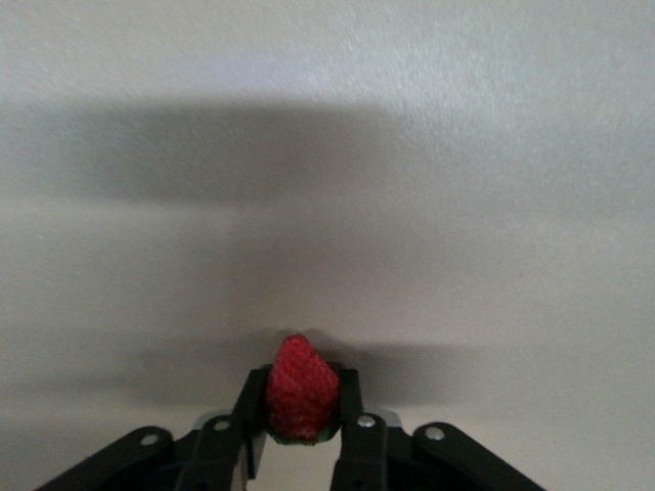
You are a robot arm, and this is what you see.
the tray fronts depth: no tray fronts visible
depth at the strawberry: 13.7 centimeters
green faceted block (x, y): not visible
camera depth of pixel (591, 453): 17.3 centimeters
